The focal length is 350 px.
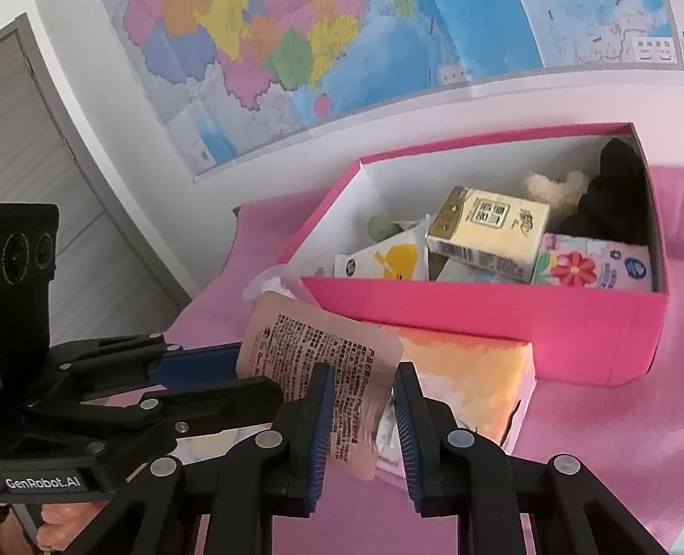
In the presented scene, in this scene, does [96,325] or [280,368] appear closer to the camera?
[280,368]

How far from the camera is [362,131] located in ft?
1.326

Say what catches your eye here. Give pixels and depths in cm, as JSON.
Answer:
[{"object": "sachet", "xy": [351, 378], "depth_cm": 12.1}, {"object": "box", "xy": [476, 316], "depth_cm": 18.1}]

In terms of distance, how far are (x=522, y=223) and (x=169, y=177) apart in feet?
3.154

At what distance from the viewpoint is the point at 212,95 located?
517mm

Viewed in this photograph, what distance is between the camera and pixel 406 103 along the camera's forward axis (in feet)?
1.114

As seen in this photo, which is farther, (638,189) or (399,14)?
(399,14)

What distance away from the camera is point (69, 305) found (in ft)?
3.564

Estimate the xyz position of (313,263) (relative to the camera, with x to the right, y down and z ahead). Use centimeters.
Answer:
(-2.6, -1.3, 32.4)

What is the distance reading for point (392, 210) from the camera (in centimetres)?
40.3

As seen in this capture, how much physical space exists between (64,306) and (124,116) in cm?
79.1

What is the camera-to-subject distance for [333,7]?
0.293 meters

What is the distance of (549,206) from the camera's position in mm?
198

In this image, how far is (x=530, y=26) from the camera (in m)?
0.204

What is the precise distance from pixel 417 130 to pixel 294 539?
0.398 meters

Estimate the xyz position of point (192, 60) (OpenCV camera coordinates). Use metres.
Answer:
(-0.264, -0.373, 0.480)

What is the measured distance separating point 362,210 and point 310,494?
331 mm

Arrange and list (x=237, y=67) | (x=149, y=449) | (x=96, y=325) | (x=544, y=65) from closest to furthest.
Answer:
(x=149, y=449) < (x=544, y=65) < (x=237, y=67) < (x=96, y=325)
